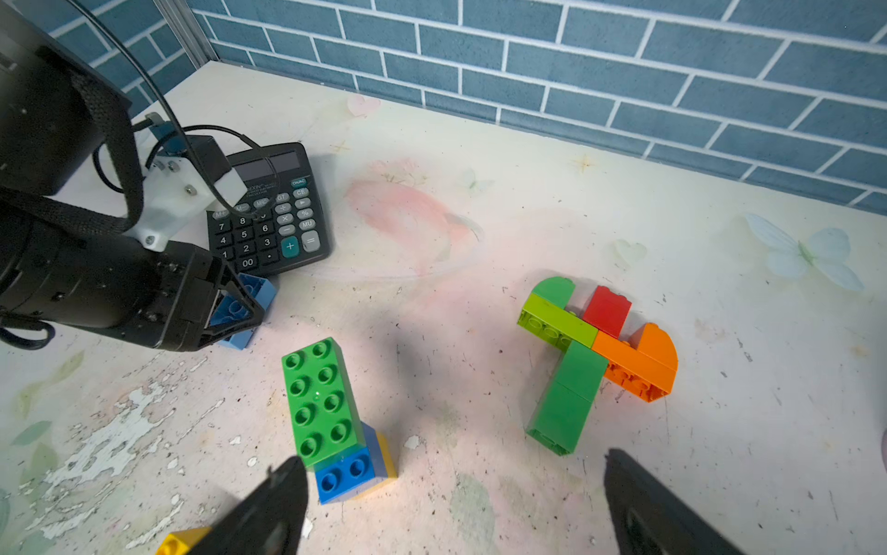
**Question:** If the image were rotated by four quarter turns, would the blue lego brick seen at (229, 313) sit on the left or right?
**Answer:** Left.

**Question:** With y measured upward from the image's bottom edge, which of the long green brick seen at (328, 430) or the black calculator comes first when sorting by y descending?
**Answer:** The black calculator.

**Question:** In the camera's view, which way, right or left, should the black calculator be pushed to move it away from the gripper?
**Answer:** Left.

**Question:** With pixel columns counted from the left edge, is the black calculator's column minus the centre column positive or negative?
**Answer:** Negative.

